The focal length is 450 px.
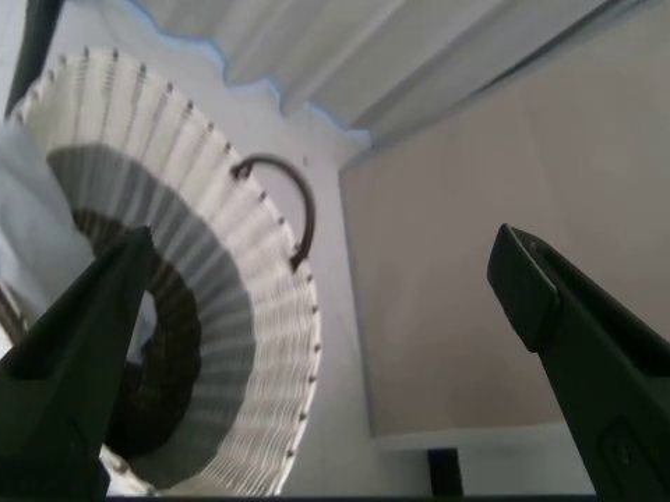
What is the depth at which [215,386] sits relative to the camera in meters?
0.64

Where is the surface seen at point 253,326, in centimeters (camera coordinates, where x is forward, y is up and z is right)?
(61.4, -10.4, -11.4)

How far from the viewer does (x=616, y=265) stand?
33.45 inches

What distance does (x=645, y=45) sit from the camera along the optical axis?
35.69 inches

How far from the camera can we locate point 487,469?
96.2cm

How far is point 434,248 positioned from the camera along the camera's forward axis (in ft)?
3.67

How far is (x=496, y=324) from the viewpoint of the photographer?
3.194ft

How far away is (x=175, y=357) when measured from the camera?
29.42 inches

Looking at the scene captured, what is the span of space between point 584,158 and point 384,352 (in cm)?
60.7

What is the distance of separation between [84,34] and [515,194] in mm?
1008

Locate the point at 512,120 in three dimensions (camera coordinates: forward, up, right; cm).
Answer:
(106.0, 29.6, 39.9)

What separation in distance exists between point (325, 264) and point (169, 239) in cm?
61.2

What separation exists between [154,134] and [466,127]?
2.699 ft

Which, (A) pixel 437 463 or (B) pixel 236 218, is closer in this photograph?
(B) pixel 236 218

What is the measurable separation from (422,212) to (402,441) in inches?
21.70

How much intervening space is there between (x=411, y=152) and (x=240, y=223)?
2.533 ft

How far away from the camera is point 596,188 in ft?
2.97

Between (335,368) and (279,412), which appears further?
(335,368)

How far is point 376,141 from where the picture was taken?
1559 mm

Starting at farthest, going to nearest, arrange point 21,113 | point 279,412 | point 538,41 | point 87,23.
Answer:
point 538,41 > point 87,23 > point 279,412 > point 21,113

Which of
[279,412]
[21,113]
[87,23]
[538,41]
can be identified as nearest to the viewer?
[21,113]

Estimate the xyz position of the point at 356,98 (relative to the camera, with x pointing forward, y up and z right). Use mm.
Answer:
(1368, 462, 61)
